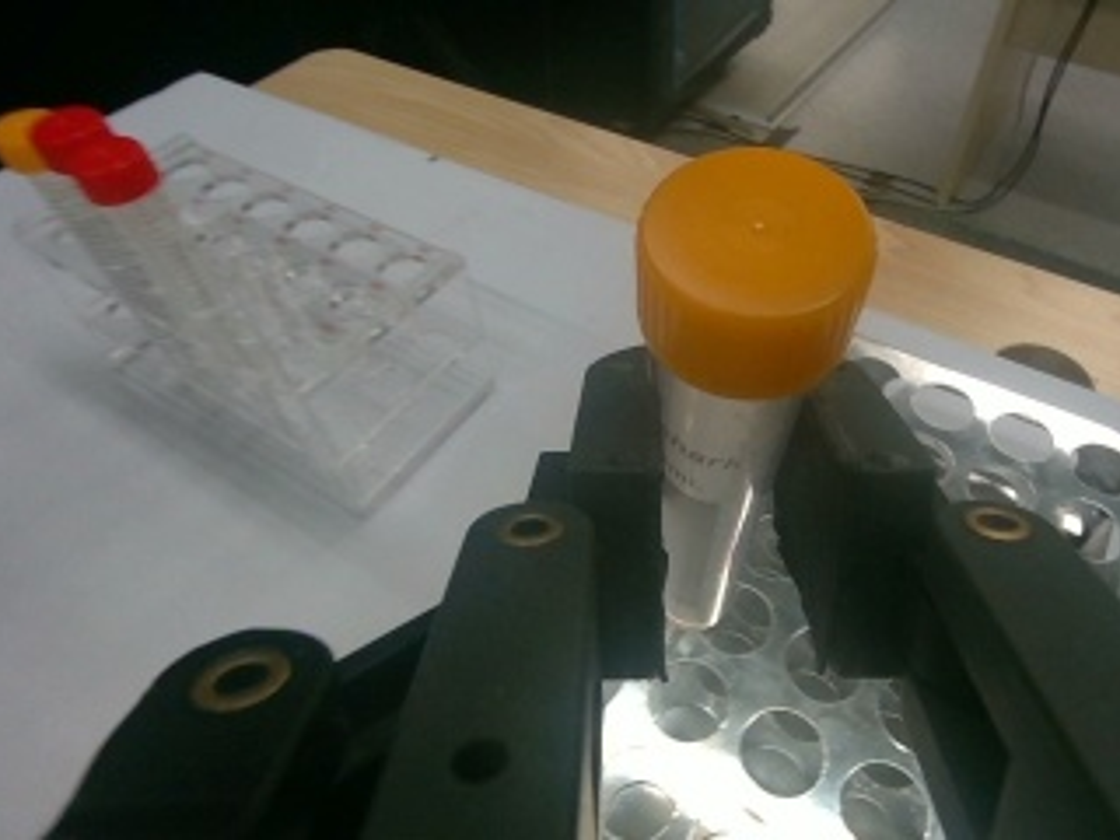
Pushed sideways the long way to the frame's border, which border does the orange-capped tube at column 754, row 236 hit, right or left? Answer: Left
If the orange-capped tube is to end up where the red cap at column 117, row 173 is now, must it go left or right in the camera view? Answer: Left
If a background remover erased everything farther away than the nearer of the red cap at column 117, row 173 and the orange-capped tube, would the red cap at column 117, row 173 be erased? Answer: Yes
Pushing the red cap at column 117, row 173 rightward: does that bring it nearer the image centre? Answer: Yes
